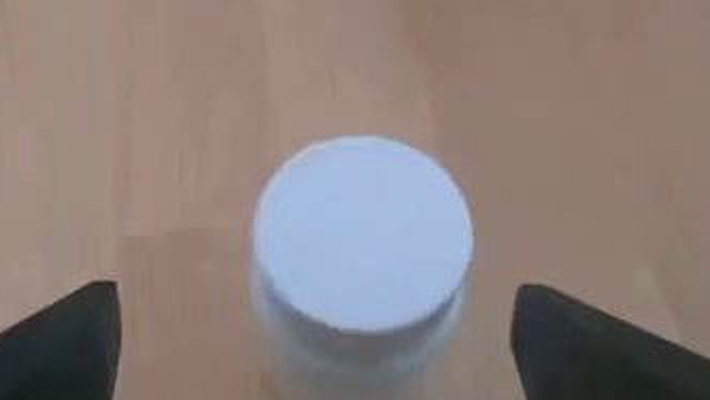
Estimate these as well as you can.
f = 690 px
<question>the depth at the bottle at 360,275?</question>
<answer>The bottle at 360,275 appears at a camera distance of 11.1cm.</answer>
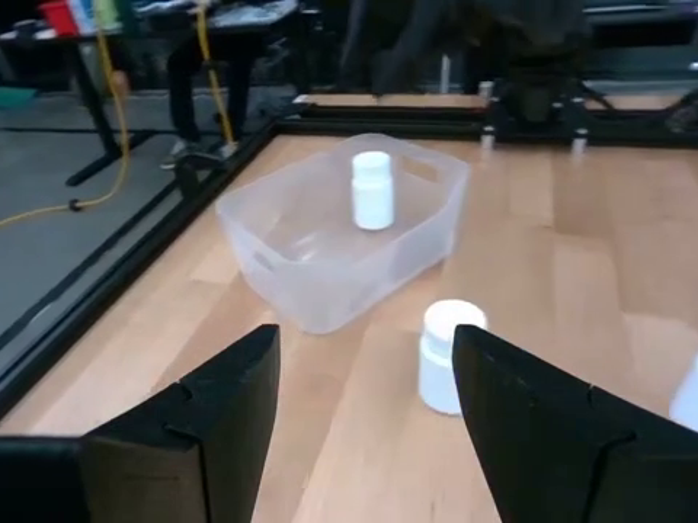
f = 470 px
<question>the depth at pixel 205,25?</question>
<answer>Pixel 205,25 appears at a camera distance of 192.2cm.</answer>
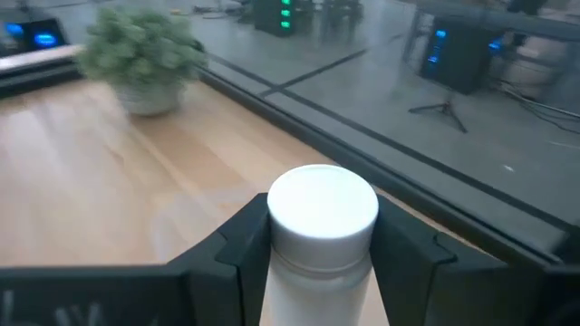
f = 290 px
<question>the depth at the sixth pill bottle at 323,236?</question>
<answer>The sixth pill bottle at 323,236 appears at a camera distance of 8.3cm.</answer>
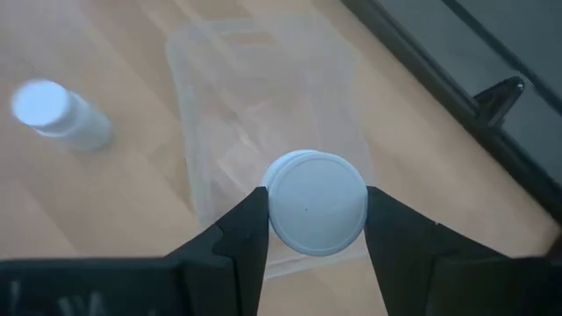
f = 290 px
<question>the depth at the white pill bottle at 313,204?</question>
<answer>The white pill bottle at 313,204 appears at a camera distance of 9.5cm.</answer>
